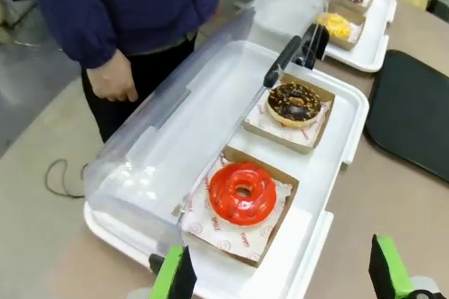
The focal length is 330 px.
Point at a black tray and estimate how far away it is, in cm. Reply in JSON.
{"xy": [420, 120], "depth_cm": 63.0}
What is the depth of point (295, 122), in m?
0.534
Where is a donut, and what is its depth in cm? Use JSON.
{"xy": [241, 190], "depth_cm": 44.6}
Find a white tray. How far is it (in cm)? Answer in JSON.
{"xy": [265, 294], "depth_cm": 38.8}
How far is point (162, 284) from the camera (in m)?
0.108
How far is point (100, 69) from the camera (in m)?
0.562
